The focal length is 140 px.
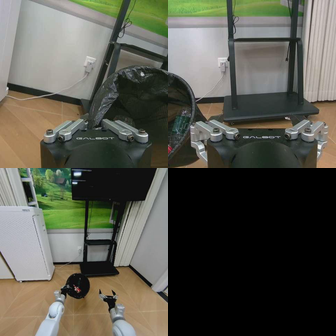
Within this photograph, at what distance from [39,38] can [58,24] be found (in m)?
0.176

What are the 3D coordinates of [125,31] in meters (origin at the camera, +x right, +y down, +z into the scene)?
(0.338, -0.426, 1.114)

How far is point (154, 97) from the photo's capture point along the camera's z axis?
0.785 ft

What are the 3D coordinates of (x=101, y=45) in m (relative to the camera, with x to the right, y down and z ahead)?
(0.143, -0.315, 1.115)

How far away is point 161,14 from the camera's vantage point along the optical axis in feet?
3.658

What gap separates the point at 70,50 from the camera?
109.3 centimetres

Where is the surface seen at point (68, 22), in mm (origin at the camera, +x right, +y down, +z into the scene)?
(-117, -458, 1034)

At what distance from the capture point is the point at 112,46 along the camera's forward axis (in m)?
0.977

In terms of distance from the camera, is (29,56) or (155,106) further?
(29,56)

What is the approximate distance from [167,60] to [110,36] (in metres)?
0.454

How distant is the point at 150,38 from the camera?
1.159 m

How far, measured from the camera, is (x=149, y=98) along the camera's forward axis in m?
0.242

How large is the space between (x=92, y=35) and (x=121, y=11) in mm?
264

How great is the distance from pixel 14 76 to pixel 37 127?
1.751 feet

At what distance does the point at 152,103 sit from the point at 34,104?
2.954 ft

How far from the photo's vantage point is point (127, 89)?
0.760 ft

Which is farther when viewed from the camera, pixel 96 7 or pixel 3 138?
pixel 96 7

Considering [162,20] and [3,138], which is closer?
[3,138]

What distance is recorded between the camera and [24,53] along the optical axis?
1052 millimetres

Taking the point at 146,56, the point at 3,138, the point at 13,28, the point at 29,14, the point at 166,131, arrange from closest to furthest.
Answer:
the point at 166,131 → the point at 3,138 → the point at 13,28 → the point at 29,14 → the point at 146,56

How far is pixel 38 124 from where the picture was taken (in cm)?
79.4

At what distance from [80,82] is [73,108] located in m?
0.232

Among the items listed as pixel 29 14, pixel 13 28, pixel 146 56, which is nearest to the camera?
pixel 13 28
